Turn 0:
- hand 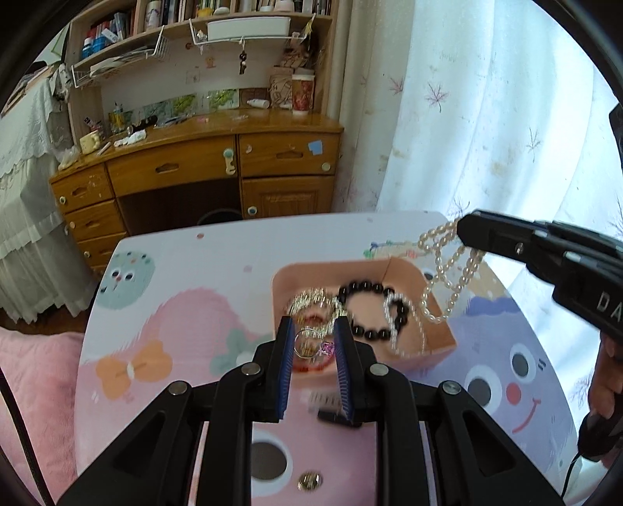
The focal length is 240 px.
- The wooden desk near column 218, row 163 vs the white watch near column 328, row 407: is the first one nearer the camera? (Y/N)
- N
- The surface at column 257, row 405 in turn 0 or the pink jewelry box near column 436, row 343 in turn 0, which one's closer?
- the surface at column 257, row 405 in turn 0
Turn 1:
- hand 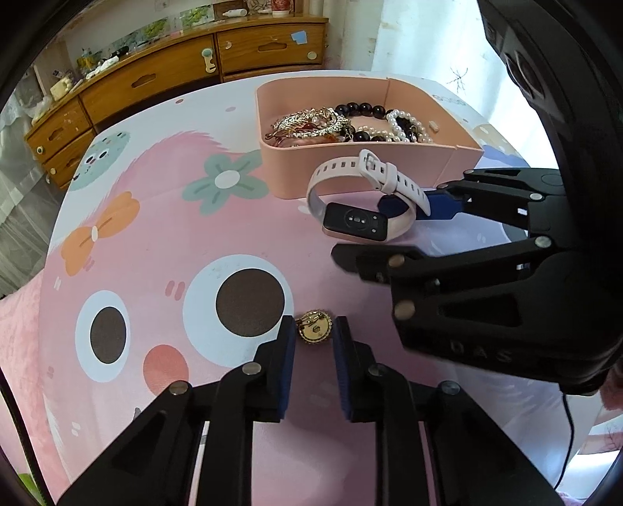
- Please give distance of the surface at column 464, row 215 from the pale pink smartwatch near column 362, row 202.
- 94mm
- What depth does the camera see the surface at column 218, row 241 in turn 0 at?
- 352mm
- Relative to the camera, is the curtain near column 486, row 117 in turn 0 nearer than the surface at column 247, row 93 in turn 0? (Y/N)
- Y
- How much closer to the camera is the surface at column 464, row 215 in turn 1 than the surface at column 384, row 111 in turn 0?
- 323mm
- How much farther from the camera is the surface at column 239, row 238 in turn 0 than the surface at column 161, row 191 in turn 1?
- 189mm
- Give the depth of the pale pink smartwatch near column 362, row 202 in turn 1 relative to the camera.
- 171mm
